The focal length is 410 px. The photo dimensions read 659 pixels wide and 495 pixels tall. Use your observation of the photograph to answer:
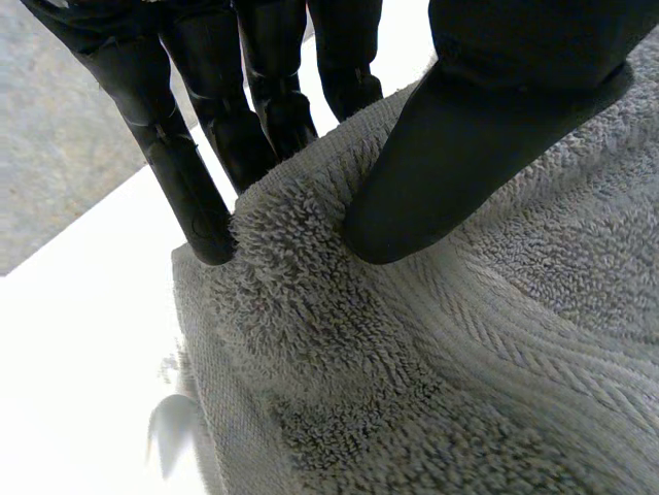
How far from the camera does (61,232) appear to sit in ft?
1.636

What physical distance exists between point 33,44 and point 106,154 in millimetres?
129

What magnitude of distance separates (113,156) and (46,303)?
0.214m

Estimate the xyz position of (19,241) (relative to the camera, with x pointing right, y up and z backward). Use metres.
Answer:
(-0.377, 0.011, -0.485)

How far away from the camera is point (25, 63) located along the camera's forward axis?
1.422 ft

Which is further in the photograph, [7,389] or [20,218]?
[20,218]

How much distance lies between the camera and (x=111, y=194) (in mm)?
510

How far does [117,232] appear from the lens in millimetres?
420

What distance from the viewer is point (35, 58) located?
43.6 centimetres

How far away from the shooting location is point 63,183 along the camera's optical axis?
0.489 meters

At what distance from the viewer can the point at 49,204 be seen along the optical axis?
0.489 metres

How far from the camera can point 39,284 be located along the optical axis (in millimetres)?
418

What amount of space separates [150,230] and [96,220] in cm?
13.7

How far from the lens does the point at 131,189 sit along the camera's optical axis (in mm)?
492

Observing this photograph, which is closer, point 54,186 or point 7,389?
point 7,389

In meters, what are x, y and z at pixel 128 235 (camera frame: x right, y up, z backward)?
(-0.202, 0.015, -0.402)

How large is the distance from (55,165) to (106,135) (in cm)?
6.8

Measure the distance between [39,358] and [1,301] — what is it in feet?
0.568

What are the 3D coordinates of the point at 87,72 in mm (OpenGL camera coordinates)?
(-282, 207, -464)
